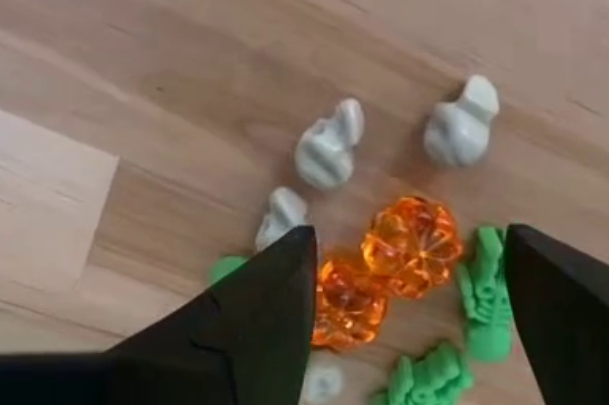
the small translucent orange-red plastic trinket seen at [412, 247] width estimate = 0.9 in.
